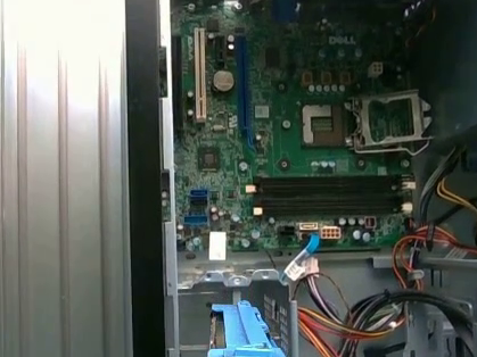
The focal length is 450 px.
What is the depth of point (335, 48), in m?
0.434
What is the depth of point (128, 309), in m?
0.434
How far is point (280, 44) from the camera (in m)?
0.432
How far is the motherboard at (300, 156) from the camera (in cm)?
43.6
